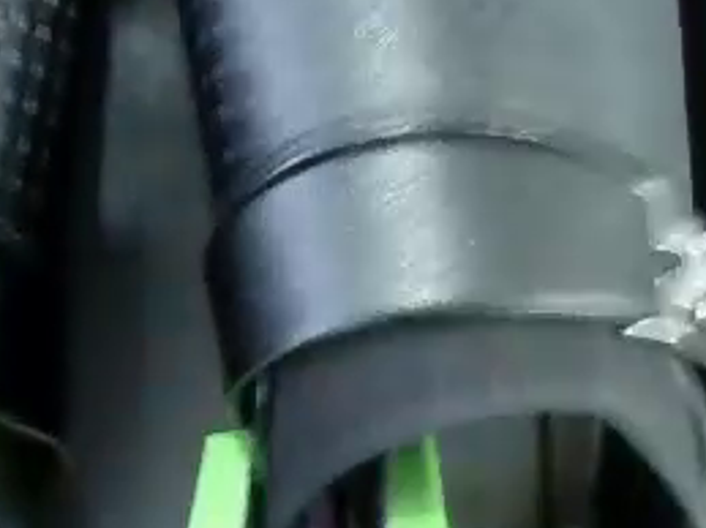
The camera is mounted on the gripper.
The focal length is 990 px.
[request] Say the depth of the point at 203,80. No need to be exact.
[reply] 14 cm
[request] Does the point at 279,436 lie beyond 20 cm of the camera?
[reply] no
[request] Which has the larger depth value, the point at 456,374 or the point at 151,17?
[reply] the point at 151,17
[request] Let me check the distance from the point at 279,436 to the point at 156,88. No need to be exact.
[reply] 9 cm
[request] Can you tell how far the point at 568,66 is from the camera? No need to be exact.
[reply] 13 cm
